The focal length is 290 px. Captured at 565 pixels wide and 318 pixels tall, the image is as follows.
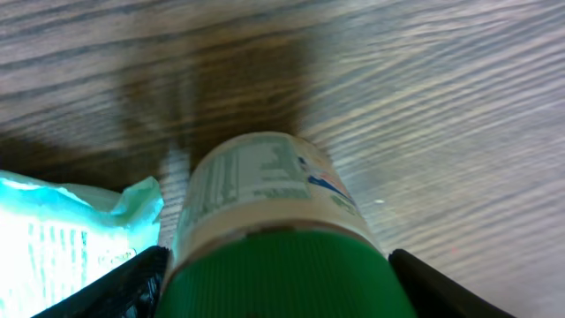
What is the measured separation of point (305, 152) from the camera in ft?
0.35

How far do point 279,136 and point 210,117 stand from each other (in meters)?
0.03

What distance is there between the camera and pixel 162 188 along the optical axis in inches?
4.91

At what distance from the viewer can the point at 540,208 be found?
163 mm

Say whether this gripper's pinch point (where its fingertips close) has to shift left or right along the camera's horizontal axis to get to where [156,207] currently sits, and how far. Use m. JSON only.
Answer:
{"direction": "left", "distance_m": 0.047}

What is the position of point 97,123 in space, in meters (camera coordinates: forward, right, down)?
(0.108, -0.070, -0.013)

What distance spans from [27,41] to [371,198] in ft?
0.49

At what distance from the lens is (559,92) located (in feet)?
0.42

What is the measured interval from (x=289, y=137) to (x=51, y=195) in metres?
0.08

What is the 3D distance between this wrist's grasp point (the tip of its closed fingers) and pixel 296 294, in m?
0.05

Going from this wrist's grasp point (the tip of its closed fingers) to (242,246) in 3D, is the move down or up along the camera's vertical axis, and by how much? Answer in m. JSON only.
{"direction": "up", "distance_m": 0.017}

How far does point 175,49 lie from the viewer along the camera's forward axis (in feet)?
0.33

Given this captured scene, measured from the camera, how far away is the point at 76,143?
11.1 cm

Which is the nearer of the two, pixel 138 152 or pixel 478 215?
pixel 138 152

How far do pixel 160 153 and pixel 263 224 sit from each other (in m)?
0.07

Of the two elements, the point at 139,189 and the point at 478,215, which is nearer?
the point at 139,189

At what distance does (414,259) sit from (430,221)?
0.284ft

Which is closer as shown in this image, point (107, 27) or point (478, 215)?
point (107, 27)

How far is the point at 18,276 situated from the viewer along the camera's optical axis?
10.1 cm

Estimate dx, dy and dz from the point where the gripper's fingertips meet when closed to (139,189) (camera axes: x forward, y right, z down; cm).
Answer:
(0.9, -5.1, -2.3)

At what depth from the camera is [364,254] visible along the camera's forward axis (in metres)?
0.06

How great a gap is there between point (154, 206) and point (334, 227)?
0.07m

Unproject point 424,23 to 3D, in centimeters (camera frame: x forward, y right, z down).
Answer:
(10.7, 5.4, -5.1)

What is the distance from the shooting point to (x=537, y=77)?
124 millimetres

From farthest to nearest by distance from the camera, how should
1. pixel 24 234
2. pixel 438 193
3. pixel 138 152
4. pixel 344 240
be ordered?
1. pixel 438 193
2. pixel 138 152
3. pixel 24 234
4. pixel 344 240

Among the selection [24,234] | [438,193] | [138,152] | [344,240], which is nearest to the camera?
[344,240]

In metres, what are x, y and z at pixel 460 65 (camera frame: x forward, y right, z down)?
(0.117, 0.074, -0.038)
